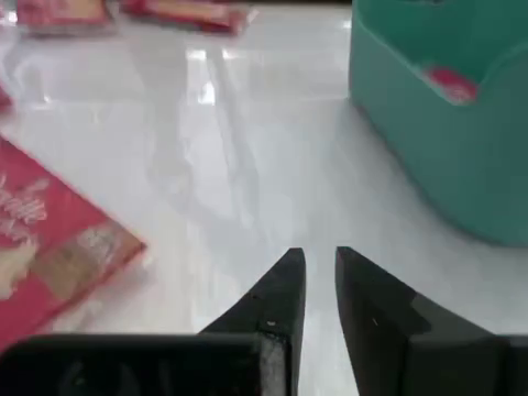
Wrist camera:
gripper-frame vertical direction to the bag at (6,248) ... Down
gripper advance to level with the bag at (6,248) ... 59 millimetres
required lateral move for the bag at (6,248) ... Left
